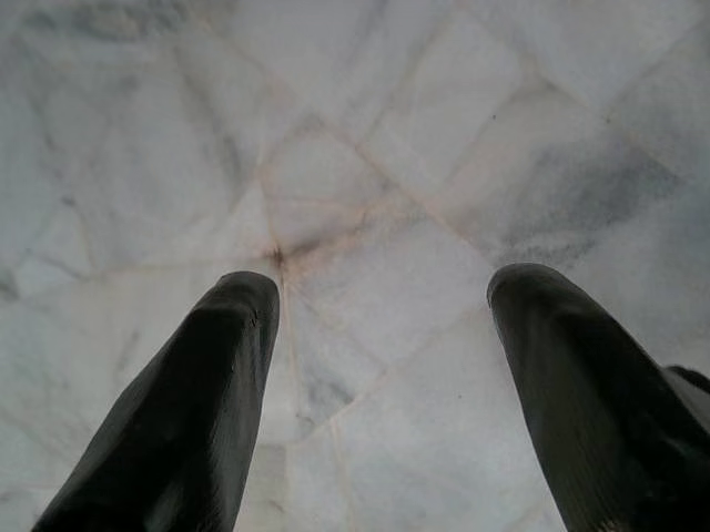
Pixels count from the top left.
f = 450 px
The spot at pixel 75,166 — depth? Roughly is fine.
Close to 85 centimetres.

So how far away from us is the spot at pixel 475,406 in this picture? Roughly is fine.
I'd estimate 67 centimetres.

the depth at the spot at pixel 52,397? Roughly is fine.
About 86 centimetres from the camera.

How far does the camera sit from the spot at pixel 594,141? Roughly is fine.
It's about 64 centimetres away.

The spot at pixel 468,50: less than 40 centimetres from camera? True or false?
false

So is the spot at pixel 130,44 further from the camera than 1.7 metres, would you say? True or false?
false

